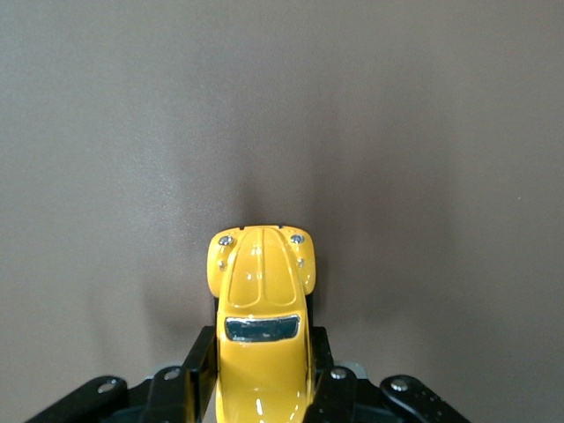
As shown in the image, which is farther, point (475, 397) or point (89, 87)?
point (475, 397)

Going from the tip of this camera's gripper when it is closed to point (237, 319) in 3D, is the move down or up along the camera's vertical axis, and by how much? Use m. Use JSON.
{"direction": "up", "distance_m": 0.022}

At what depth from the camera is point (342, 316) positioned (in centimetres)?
17.3

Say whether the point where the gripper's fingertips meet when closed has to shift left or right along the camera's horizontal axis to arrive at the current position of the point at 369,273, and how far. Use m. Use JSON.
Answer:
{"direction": "right", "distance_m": 0.053}

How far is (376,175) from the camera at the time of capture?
0.17m

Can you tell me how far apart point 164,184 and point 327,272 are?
9.0 centimetres

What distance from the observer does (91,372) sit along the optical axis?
0.17 meters

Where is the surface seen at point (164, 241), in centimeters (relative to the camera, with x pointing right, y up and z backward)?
(-5.8, -1.2, -16.4)

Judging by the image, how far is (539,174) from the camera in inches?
6.83

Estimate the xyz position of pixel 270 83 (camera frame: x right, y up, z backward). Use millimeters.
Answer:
(-7, 63, -162)

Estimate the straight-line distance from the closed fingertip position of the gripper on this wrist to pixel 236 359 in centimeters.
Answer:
3.7

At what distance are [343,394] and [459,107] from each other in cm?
14.4

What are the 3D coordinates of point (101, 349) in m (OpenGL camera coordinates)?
(-0.090, -0.066, -0.166)

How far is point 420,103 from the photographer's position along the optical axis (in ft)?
0.55

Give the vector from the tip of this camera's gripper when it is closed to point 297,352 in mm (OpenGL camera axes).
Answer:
(15, 9, 32)

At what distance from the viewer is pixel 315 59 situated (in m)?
0.16

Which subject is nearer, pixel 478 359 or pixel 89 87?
pixel 89 87

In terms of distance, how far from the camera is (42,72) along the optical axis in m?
0.15

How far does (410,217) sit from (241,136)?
0.302 feet

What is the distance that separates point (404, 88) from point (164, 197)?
0.418ft

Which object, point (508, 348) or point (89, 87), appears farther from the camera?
point (508, 348)

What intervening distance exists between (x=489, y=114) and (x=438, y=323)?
0.360ft

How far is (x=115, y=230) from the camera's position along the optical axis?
0.16 meters

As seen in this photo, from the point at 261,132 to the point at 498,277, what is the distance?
0.14m

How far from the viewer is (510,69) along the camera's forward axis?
168 mm
